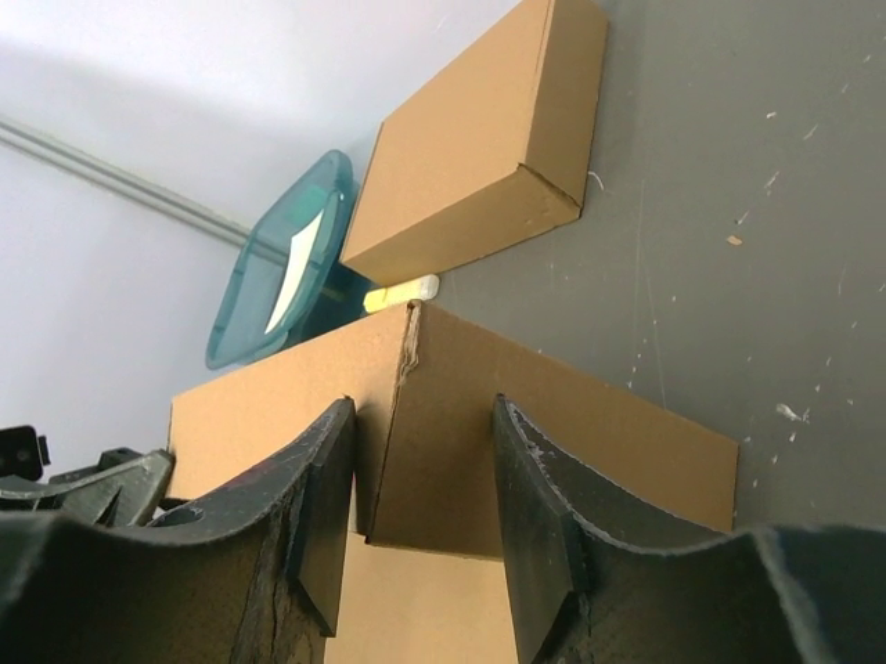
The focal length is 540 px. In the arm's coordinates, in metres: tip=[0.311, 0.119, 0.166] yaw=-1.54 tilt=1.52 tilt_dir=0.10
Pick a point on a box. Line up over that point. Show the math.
Box: pixel (422, 372)
Going straight down, the gripper lands at: (429, 410)
Offset right in the image ≈ 0.007 m
Offset up in the image ≈ 0.006 m
Image right, in the arm's axes = (cos(yaw), sin(yaw)) = (cos(-1.54), sin(-1.54)) = (0.031, -1.000)
Image up, in the arm's axes = (-sin(yaw), cos(yaw)) = (1.000, 0.031)
Move = offset right × image right + offset up × image up = 0.007 × (0.031, -1.000) + 0.006 × (1.000, 0.031) = (0.006, -0.007) m
Target = tip + move = (0.311, 0.119) + (0.006, -0.007) = (0.317, 0.112) m
Length of the move = √(0.006² + (-0.007)²) = 0.009 m
Already lined up (within 0.02 m)? 0.009 < 0.02, so yes
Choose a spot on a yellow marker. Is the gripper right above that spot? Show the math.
Yellow marker: pixel (422, 287)
Going straight down, the gripper lands at: (429, 410)
Offset right in the image ≈ -0.200 m
Offset up in the image ≈ 0.254 m
Image right, in the arm's axes = (cos(yaw), sin(yaw)) = (cos(-1.54), sin(-1.54)) = (0.031, -1.000)
Image up, in the arm's axes = (-sin(yaw), cos(yaw)) = (1.000, 0.031)
Move = offset right × image right + offset up × image up = -0.200 × (0.031, -1.000) + 0.254 × (1.000, 0.031) = (0.248, 0.208) m
Target = tip + move = (0.311, 0.119) + (0.248, 0.208) = (0.559, 0.327) m
Length of the move = √(0.248² + 0.208²) = 0.324 m
Lined up (within 0.02 m)? 0.324 ≥ 0.02, so no
